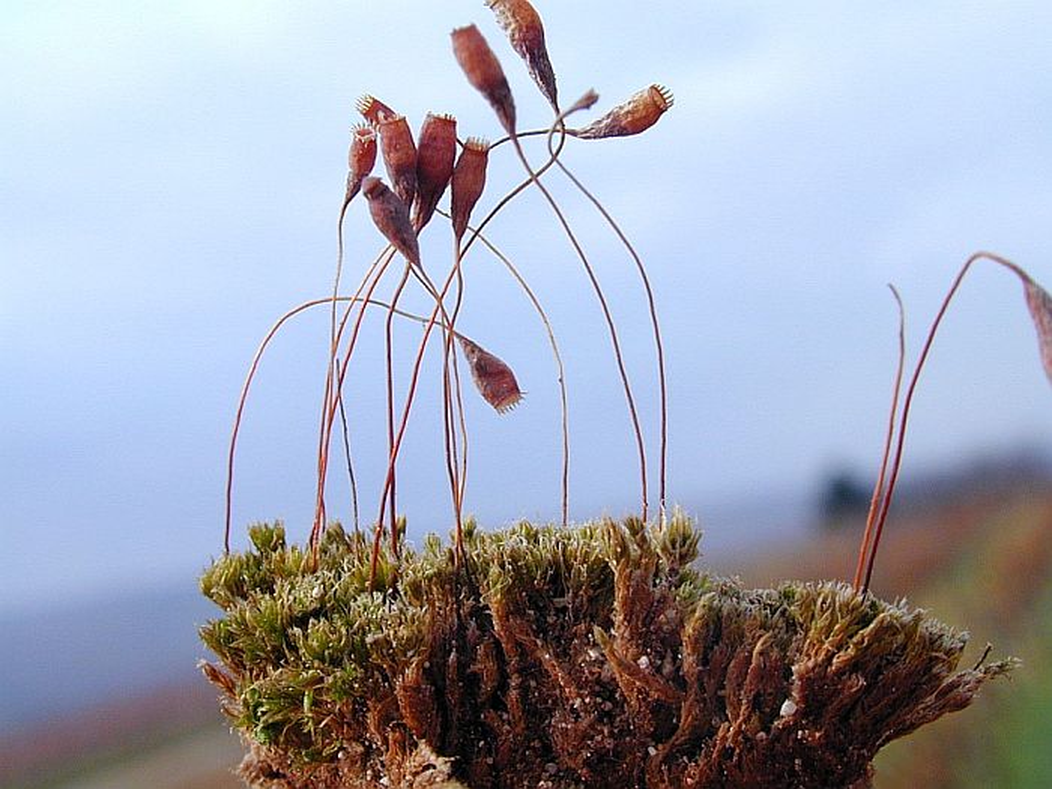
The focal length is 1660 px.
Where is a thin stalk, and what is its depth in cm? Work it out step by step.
Pixel: (424, 341)
Edge pixels: (370, 580), (559, 143)
Apparent size = √((559 − 370)² + (580 − 143)²) = 476 px
Real size ≈ 1.1 cm
Depth = focal length × real size / apparent size = 1660 × 1.1 / 476 = 3.8 cm
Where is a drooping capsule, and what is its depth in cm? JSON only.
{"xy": [433, 164], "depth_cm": 3.7}
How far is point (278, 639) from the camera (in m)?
0.037
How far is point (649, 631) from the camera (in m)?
0.035
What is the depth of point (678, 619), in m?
0.035
